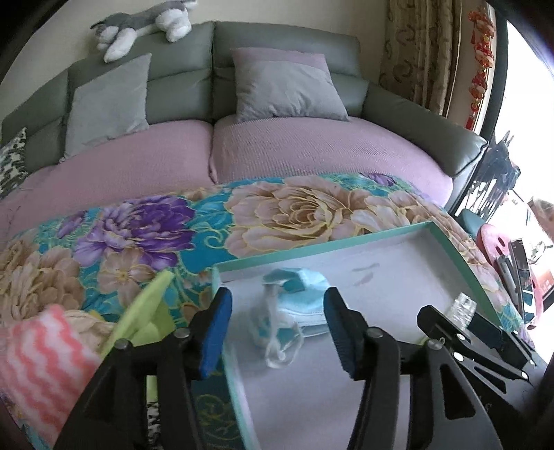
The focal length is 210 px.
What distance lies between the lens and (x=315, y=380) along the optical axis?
143 millimetres

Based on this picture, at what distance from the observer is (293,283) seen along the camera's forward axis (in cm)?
12.4

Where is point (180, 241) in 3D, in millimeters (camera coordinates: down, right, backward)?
(4, -116, -240)

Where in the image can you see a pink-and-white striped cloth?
[37, 363]

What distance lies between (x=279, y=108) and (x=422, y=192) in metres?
0.501

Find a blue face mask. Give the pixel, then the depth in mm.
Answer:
[297, 297], 136 mm

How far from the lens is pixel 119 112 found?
0.497m

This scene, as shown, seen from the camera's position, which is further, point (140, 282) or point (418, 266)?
point (418, 266)

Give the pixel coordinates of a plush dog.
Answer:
(145,20)

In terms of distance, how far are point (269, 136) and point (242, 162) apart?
0.135 meters

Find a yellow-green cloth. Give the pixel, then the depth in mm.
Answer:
(145,318), 144 mm

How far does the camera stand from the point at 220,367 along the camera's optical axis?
0.150 metres

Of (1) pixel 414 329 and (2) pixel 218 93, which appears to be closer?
(1) pixel 414 329

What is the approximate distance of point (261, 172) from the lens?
0.395 meters

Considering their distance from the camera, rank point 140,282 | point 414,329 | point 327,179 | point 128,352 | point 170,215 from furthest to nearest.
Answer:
point 327,179
point 170,215
point 140,282
point 414,329
point 128,352

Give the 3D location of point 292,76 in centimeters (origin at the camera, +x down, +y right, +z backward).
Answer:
(-56.8, 5.7, -58.5)

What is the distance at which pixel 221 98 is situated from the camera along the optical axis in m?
0.712

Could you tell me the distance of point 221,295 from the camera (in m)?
0.111

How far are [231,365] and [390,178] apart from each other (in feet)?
1.425

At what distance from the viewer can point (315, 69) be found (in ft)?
2.025
